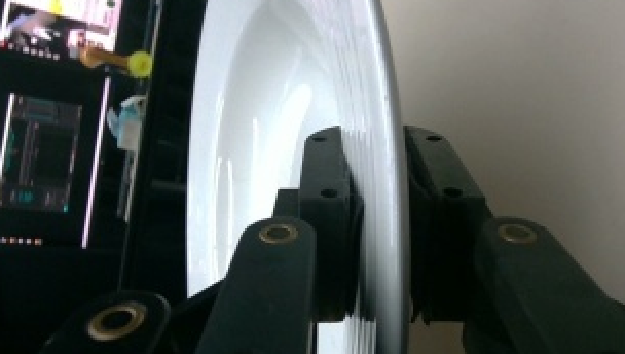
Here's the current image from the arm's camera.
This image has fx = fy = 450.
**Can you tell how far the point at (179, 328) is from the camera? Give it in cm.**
7.0 cm

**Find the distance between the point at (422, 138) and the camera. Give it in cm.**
10.8 cm

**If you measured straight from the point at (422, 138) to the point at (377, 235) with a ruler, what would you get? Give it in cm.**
3.7 cm

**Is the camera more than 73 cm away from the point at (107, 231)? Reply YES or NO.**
YES

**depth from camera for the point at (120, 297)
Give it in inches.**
2.7 in

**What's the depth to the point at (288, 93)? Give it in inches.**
7.6 in

